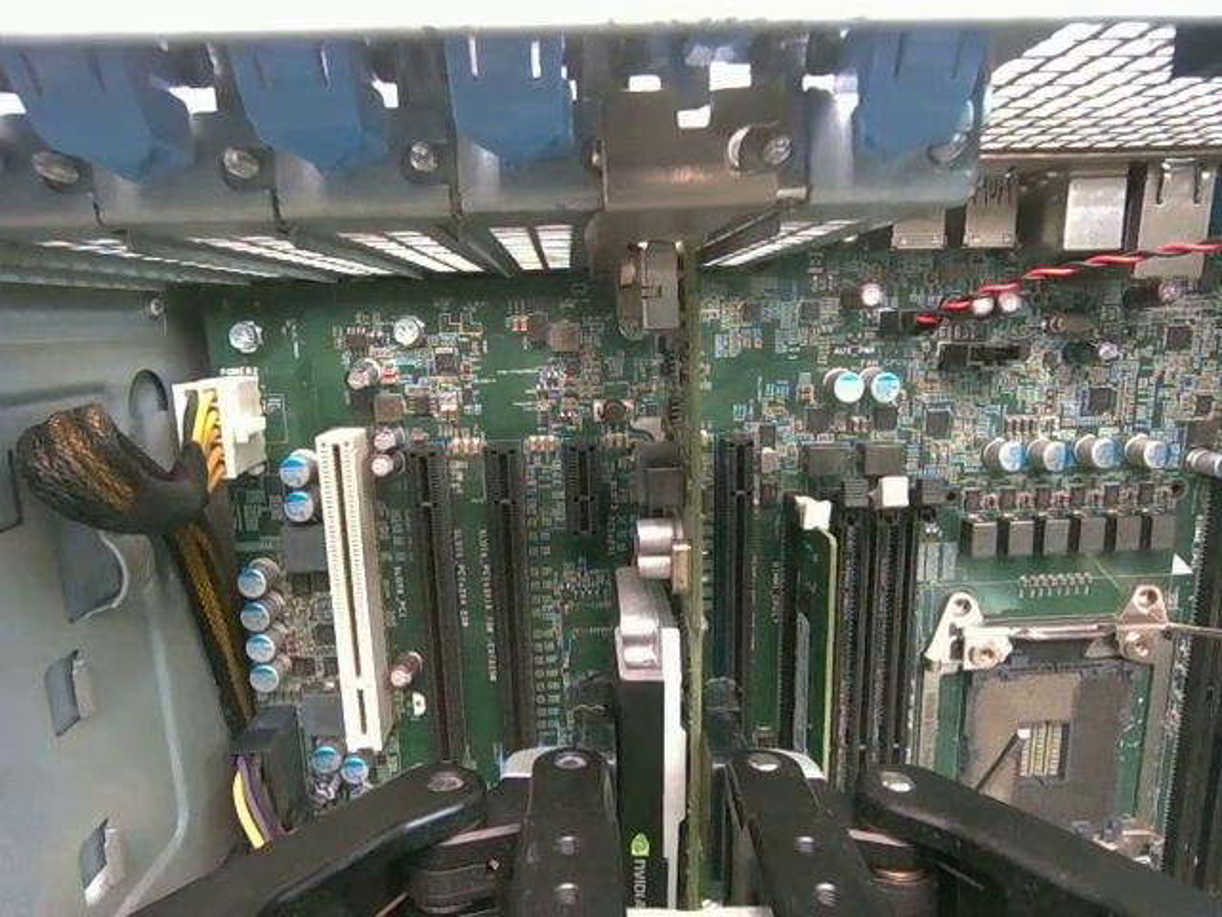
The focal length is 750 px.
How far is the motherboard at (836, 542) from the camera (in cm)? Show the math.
Actual size: about 27.5 cm
Opposite edges: (231, 502), (1197, 566)
Apparent size = sqrt((1197 - 231)^2 + (566 - 502)^2) = 968 px
Distance = focal length * actual size / apparent size = 750 * 27.5 / 968 = 21.3 cm
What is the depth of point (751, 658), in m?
0.214
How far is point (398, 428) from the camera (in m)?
0.199
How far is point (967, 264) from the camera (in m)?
0.197
